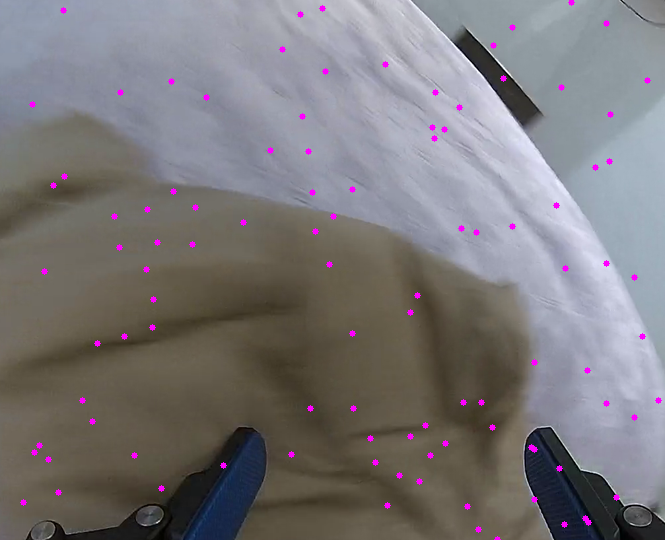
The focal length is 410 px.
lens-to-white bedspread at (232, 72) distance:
40 cm
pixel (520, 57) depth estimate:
106 cm
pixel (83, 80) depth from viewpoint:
33 cm
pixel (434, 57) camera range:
52 cm
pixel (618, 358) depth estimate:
36 cm
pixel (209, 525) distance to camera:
8 cm
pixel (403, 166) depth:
41 cm
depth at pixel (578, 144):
100 cm
